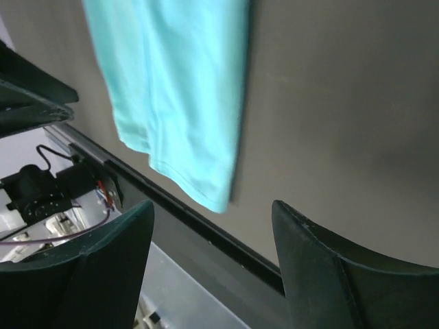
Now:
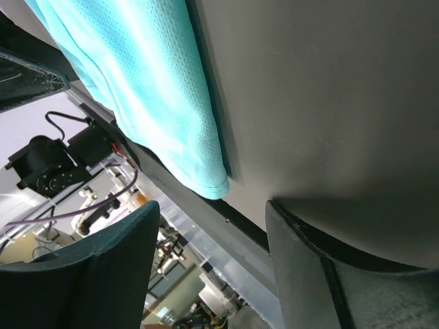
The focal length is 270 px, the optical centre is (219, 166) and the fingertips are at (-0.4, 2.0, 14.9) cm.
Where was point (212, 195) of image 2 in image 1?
[218, 209]
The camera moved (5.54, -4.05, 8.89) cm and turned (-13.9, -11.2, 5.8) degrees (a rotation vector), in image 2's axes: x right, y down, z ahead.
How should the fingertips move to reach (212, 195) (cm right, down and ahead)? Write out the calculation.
Same point in image 1: (218, 209)
Lens distortion: small
Corrected for the turn = (218, 209) rotated by (13.9, 11.2, -5.8) degrees = (272, 140)
Disparity in x = 272 - 212 = 60 px
Pixels from centre = 272 - 219 = 53 px
Depth = (focal length * move right - pixels from centre * move ahead) / disparity = (270 * 5.54 - 53 * 8.89) / 60 = (1495.8 - 471.17) / 60 = 1024.63 / 60 = 17.1 cm
Right of the camera = (x - centre x) * depth / focal length = (212 - 219) * 17.1 / 270 = -0.4 cm
Down from the camera = (y - centre y) * depth / focal length = (195 - 166) * 17.1 / 270 = 1.8 cm
From the fingertips = (right, down, depth) - fingertips = (-0.4, 1.8, 17.1) - (-0.4, 2.0, 14.9) = (0.0, -0.2, 2.2) cm
Would closing now pinch that exact spot? no
